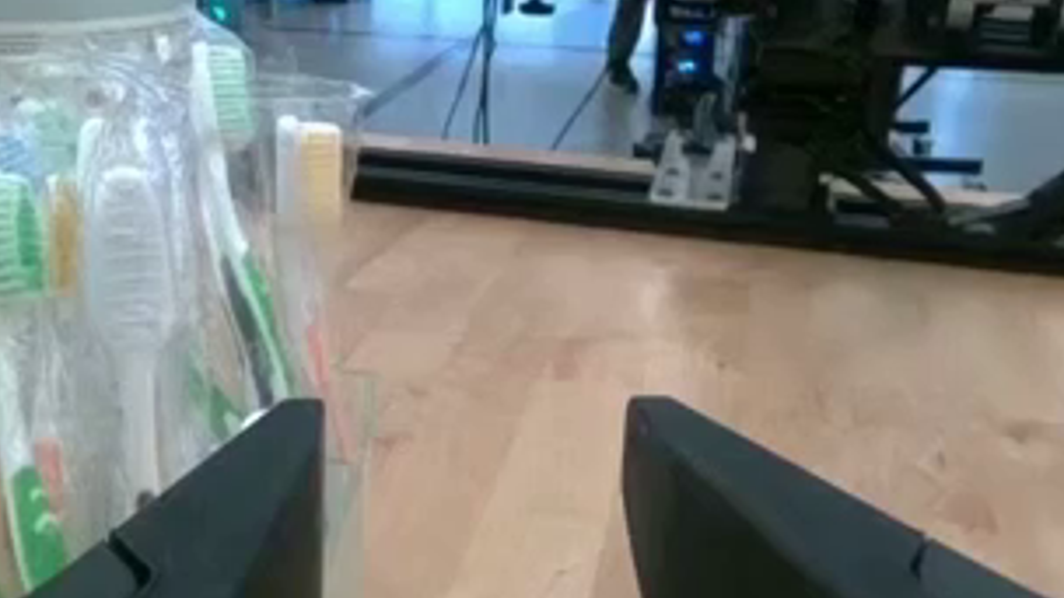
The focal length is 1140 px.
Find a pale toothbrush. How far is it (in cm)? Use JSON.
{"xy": [127, 239], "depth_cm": 23.7}
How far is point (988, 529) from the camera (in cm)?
42.2
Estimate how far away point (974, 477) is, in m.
0.457
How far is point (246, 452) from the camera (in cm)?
9.2
